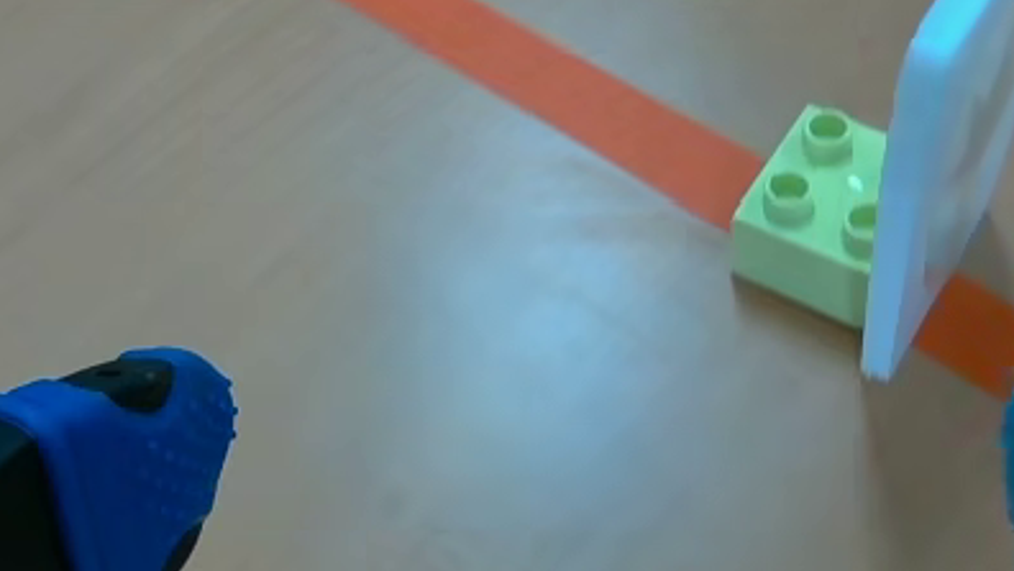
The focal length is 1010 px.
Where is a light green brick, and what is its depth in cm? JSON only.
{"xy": [818, 213], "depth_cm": 18.3}
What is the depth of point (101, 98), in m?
0.240
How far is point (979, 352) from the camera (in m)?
0.186
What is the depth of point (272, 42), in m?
0.243
